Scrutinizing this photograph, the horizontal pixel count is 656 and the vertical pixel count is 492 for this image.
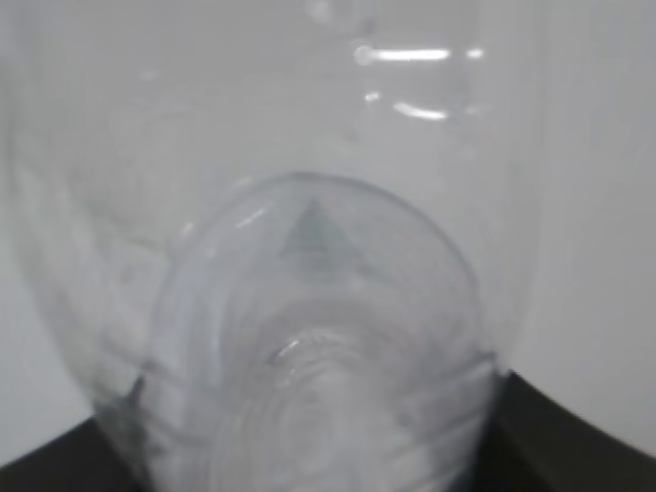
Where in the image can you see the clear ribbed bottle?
(309, 339)

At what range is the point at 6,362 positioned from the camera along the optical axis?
0.320 metres

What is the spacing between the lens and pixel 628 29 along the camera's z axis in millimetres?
335

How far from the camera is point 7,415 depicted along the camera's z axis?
294 mm

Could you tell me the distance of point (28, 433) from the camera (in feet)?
0.956
